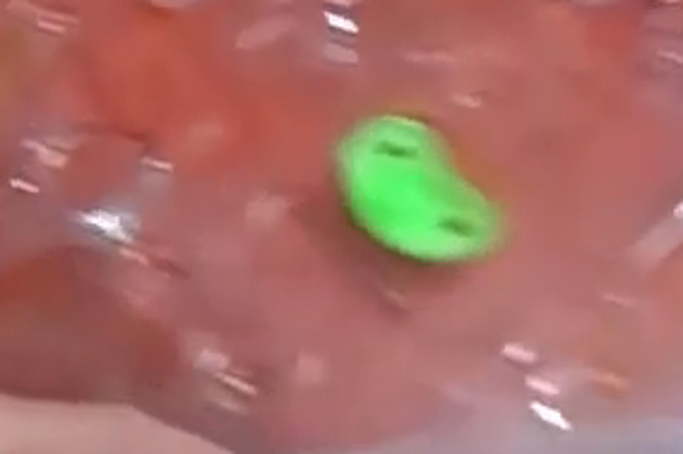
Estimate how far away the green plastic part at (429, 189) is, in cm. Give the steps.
Opposite edges: (359, 122), (470, 261)
Physical span ≈ 5.0 cm
Apparent span = √((470 − 359)² + (261 − 122)²) = 178 px
Focal length ≈ 1380 px
Distance = focal length × physical span / apparent span = 1380 × 5.0 / 178 = 38.8 cm
